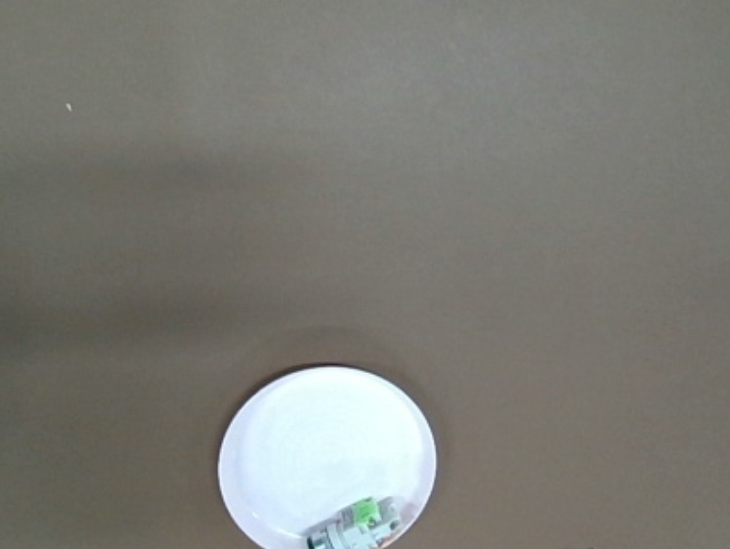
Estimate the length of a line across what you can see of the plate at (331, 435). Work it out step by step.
Real span ~ 18.4 cm
Edge pixels: (220, 489), (431, 433)
Span in pixels = sqrt((431 - 220)**2 + (489 - 433)**2) = 218 px
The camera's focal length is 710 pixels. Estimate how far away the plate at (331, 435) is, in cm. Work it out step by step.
Distance = focal length * real span / span in pixels = 710 * 18.4 / 218 = 59.9 cm
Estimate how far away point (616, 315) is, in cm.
61.5
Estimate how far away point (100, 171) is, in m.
0.526
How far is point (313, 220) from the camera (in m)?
0.558
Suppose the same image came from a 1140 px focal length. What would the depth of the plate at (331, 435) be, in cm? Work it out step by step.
Distance = focal length * real span / span in pixels = 1140 * 18.4 / 218 = 96.2 cm
